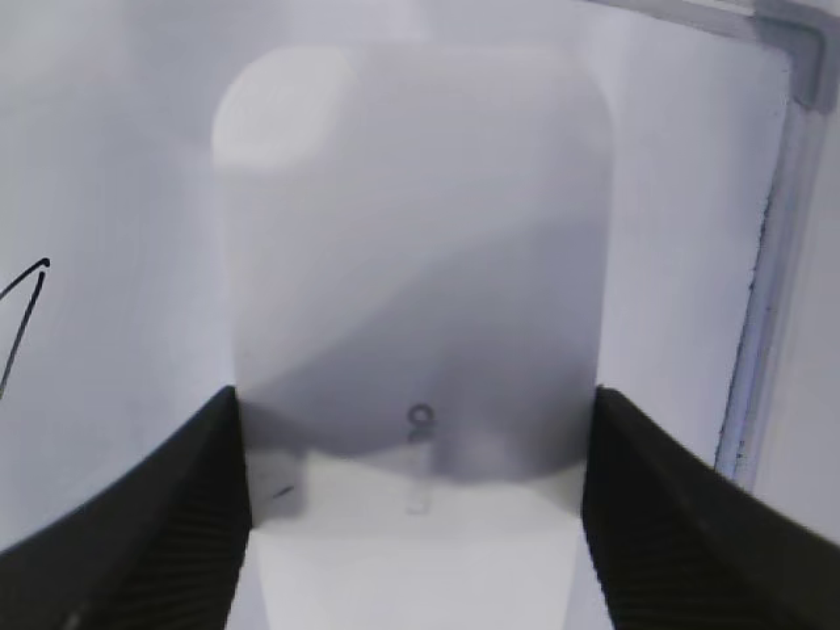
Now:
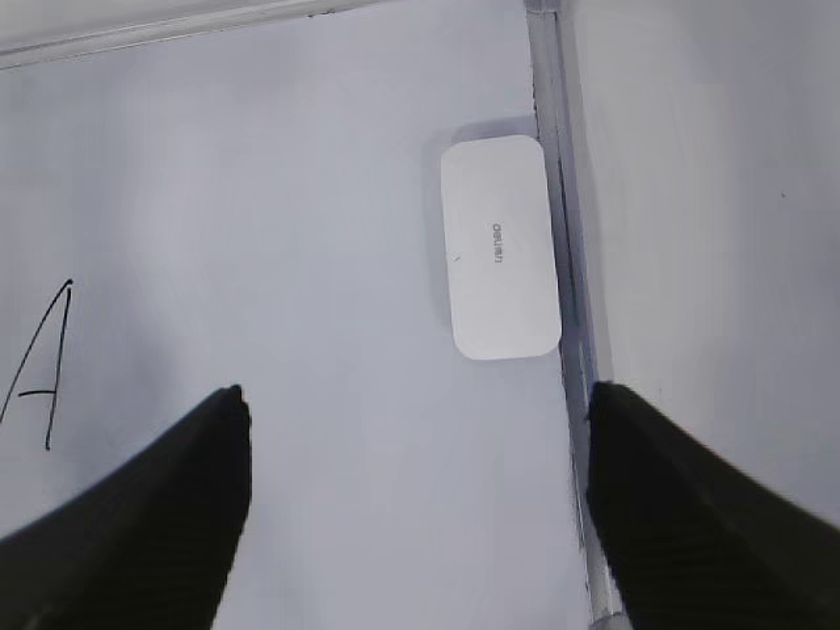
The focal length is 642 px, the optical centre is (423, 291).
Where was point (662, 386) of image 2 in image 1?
hidden
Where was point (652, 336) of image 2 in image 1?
hidden
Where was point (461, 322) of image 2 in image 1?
hidden
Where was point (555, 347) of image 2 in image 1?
hidden
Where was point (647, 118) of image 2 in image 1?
out of view
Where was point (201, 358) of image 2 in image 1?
hidden
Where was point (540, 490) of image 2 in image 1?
out of view
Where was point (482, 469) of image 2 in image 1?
out of view
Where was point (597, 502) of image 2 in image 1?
on the gripper
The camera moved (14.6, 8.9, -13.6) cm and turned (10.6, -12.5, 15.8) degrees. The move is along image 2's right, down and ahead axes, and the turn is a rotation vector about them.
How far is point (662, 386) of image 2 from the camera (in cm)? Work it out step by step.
In image 1: hidden, so can't triangulate
Depth ~ 38.4 cm
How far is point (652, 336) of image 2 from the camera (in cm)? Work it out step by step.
In image 1: hidden, so can't triangulate
Depth ~ 38.8 cm
